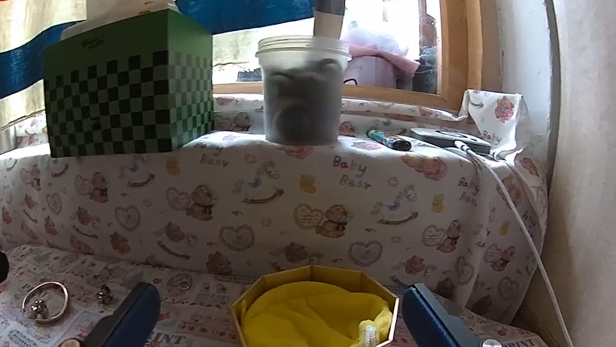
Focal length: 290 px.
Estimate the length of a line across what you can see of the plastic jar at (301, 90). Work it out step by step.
Actual span ≈ 7.6 cm
Edge pixels: (263, 90), (342, 90)
Span in the image = 342 − 263 = 79 px
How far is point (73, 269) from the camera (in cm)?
27.7
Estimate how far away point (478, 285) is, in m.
0.28
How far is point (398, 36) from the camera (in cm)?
38.1
